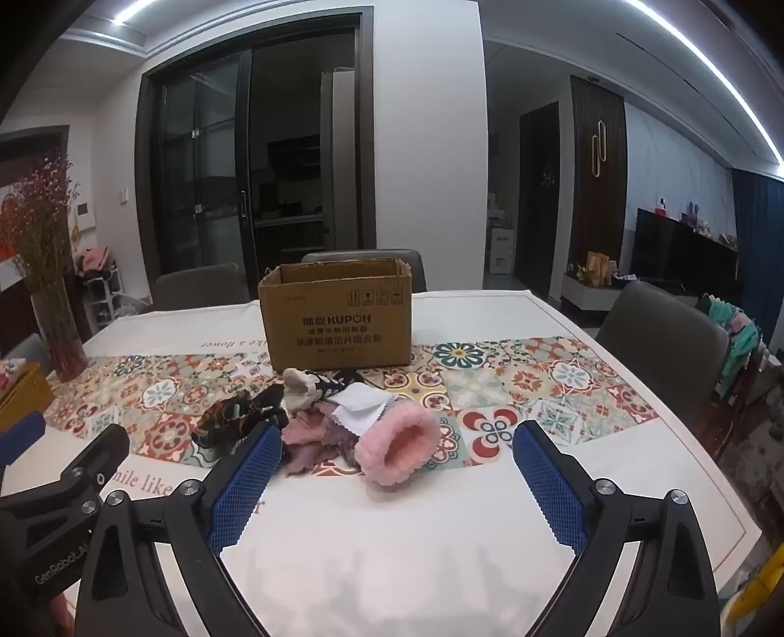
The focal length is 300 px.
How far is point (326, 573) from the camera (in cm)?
20.2
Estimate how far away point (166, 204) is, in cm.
140.5
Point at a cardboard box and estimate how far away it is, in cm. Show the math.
Location: (338, 315)
Edges: (262, 319), (411, 311)
Apparent span = sqrt((411 - 262)**2 + (319 - 311)**2) = 149 px
Real span ~ 23.1 cm
Depth = focal length * real span / apparent span = 300 * 23.1 / 149 = 46.5 cm
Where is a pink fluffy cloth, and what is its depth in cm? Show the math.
Location: (401, 441)
Edges: (366, 476), (432, 410)
Apparent span = sqrt((432 - 366)**2 + (476 - 410)**2) = 93 px
Real span ~ 9.1 cm
Depth = focal length * real span / apparent span = 300 * 9.1 / 93 = 29.4 cm
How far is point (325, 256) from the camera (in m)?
0.86
